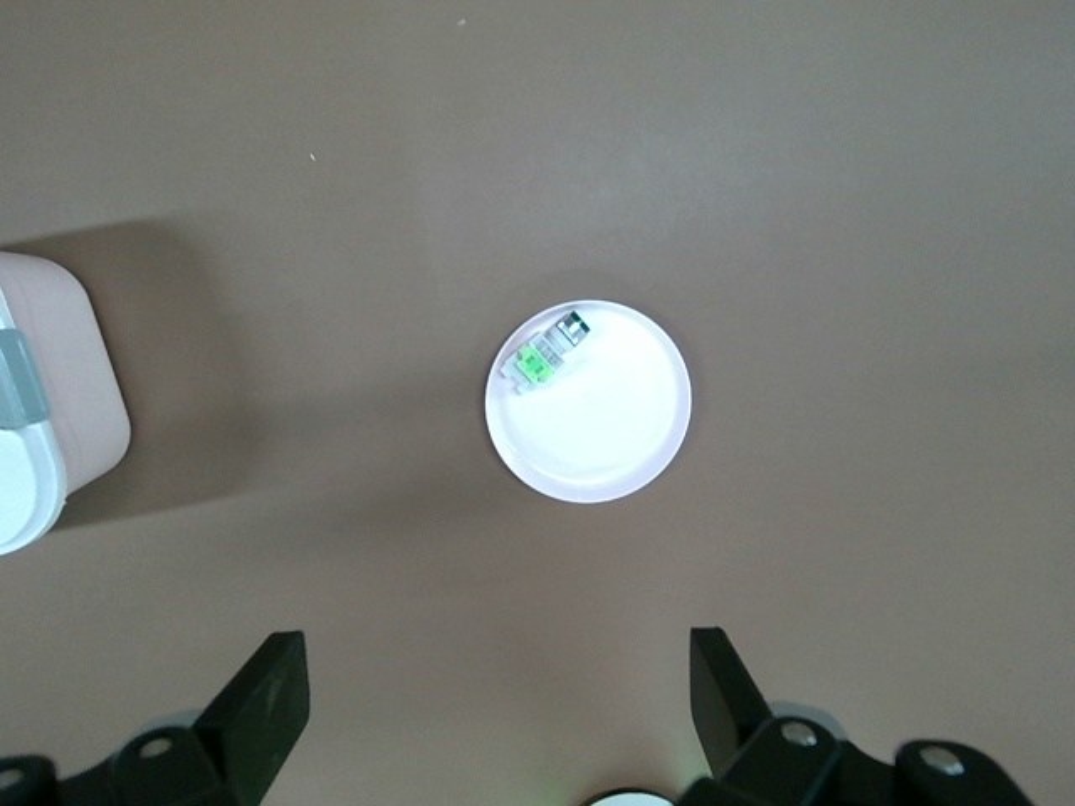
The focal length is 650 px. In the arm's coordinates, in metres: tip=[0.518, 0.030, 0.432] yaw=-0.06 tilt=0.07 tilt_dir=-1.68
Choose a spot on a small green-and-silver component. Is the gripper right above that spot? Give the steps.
Small green-and-silver component: at (534, 361)
Spot straight below the gripper: (525, 384)
Error right in the image ≈ 0.009 m
Error up in the image ≈ 0.021 m
Image right, in the arm's axes = (cos(yaw), sin(yaw)) = (cos(-0.06), sin(-0.06)) = (0.998, -0.060)
Image up, in the arm's axes = (-sin(yaw), cos(yaw)) = (0.060, 0.998)
Move = error right · image right + error up · image up = 0.009 · (0.998, -0.060) + 0.021 · (0.060, 0.998) = (0.010, 0.020) m
New position = tip + move = (0.518, 0.030) + (0.010, 0.020) = (0.528, 0.050) m
Distance to move = √(0.010² + 0.020²) = 0.022 m
Lined up (within 0.02 m)? 0.022 ≥ 0.02, so no
